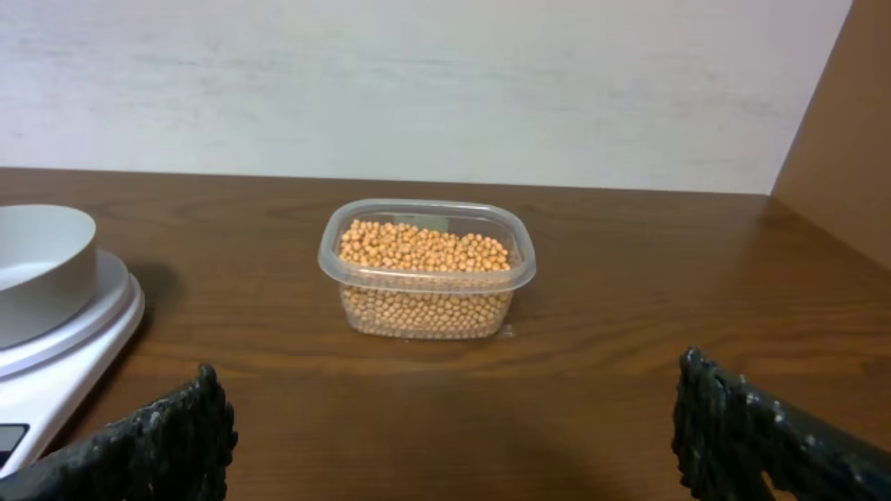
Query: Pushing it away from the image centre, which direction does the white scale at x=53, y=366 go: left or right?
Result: Left
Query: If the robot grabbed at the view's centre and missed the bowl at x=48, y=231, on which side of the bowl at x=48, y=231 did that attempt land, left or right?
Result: Right
